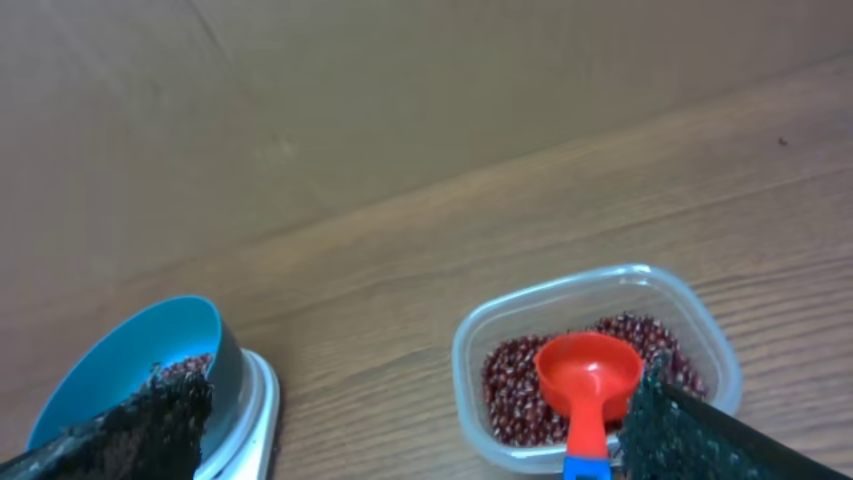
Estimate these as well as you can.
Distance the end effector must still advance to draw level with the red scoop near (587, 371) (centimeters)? 16.2
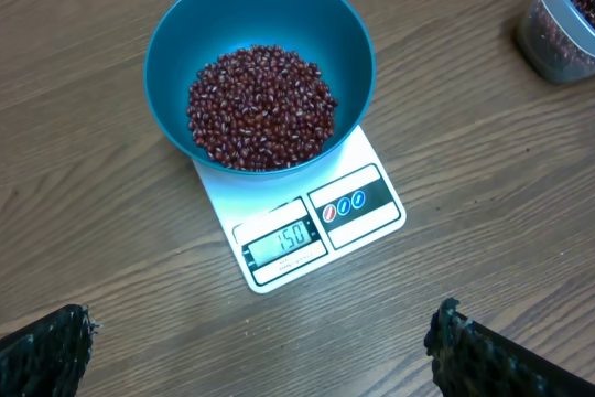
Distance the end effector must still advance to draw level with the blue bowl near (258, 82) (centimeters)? 25.3
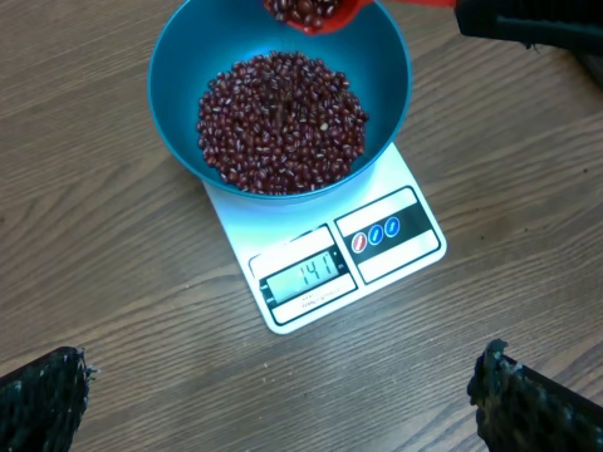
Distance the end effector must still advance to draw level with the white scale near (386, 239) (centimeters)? 20.9
